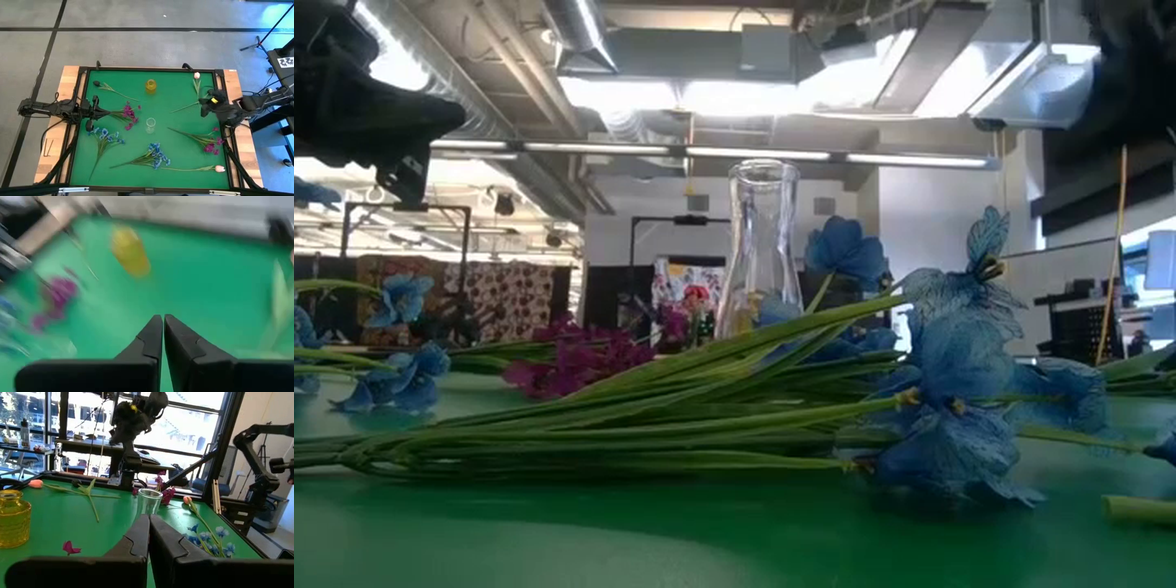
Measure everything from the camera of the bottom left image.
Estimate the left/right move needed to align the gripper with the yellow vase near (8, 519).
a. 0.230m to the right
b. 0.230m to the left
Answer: b
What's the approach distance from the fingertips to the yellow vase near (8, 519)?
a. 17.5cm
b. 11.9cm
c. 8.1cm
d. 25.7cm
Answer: a
